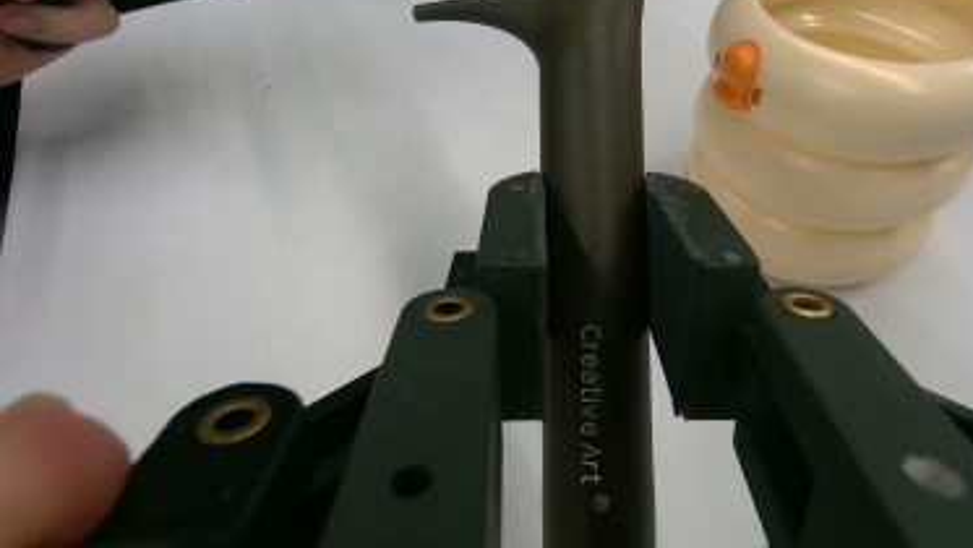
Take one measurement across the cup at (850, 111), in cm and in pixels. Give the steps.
Actual size: about 10.4 cm
Edges: (715, 13), (958, 190)
Size in the image = sqrt((958 - 715)^2 + (190 - 13)^2) = 301 px
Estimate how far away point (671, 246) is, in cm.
8.4
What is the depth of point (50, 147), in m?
0.309
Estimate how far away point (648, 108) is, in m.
0.319
